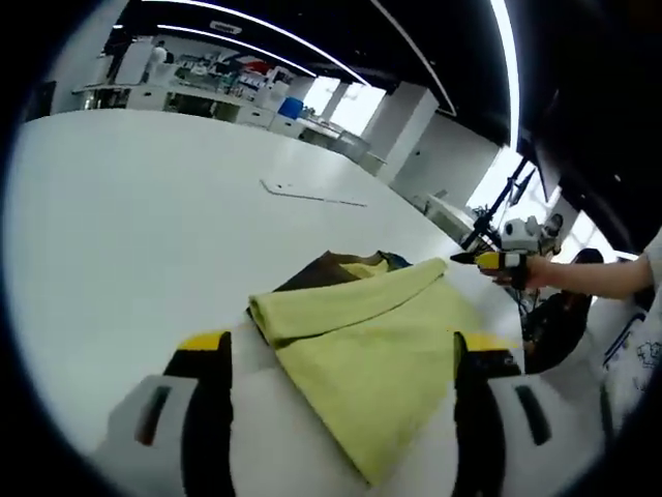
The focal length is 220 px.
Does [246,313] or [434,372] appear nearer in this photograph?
[246,313]

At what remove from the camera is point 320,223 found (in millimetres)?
359

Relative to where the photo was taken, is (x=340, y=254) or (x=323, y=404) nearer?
(x=323, y=404)

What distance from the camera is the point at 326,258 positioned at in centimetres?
27.3

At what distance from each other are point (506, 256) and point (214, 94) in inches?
105.81

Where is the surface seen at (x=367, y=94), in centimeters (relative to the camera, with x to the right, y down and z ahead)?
(75.6, -413.7, 505.6)

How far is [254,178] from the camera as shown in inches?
14.86

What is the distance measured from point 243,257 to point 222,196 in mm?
126

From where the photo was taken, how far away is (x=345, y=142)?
8.773 feet

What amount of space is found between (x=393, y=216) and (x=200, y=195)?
0.507 metres

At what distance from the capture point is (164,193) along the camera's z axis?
0.697ft

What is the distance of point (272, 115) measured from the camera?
1.964 m

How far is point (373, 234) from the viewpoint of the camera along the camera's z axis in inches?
17.18

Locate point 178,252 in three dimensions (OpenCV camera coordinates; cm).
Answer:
(-15.5, 0.9, 16.6)

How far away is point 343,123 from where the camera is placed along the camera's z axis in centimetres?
554.3

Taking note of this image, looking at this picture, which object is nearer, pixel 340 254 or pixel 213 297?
pixel 213 297

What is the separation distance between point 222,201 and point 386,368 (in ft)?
0.936
